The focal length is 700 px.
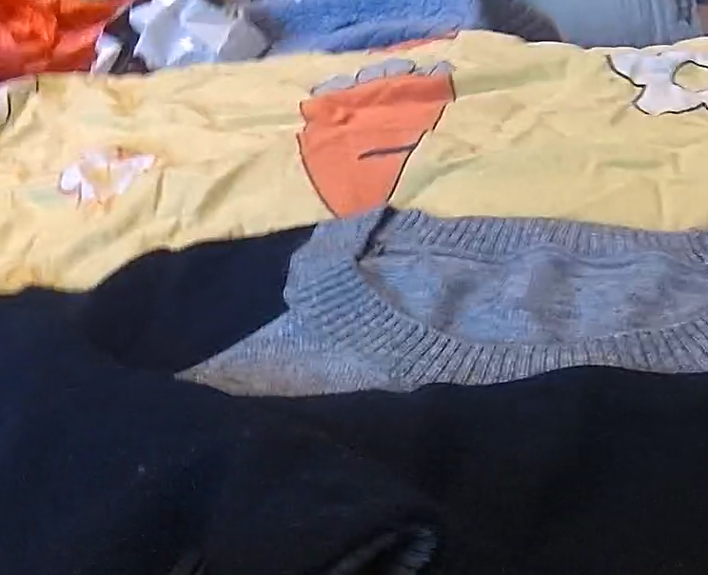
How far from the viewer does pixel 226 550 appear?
12.3cm

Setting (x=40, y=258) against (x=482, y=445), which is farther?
(x=40, y=258)

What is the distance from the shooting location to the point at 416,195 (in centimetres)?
30.6

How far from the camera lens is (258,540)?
0.12 m

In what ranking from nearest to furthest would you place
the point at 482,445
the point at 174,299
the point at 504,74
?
the point at 482,445 < the point at 174,299 < the point at 504,74

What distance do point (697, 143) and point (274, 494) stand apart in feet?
0.83

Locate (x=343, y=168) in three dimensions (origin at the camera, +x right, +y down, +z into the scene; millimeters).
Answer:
(-5, -56, 332)

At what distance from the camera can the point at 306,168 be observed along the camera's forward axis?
1.108 ft

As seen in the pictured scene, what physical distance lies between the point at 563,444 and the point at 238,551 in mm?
89

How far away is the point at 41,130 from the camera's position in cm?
50.9

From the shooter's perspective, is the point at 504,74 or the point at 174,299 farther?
the point at 504,74

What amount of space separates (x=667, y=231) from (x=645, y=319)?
0.06 meters

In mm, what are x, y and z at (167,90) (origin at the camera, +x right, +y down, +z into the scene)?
(-137, -151, 510)

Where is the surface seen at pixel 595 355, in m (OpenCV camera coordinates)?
(0.073, 0.019, 0.206)

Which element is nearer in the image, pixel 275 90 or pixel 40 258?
pixel 40 258

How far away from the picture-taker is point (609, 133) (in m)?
0.31

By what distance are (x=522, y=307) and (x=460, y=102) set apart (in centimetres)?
16.9

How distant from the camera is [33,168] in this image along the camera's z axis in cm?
44.6

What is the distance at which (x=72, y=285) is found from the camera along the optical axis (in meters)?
0.32

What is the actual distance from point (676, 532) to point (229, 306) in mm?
177

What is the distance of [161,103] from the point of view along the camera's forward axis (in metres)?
0.48

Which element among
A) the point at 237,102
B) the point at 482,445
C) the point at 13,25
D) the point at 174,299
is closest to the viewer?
the point at 482,445

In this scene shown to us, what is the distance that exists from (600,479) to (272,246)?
0.564 feet
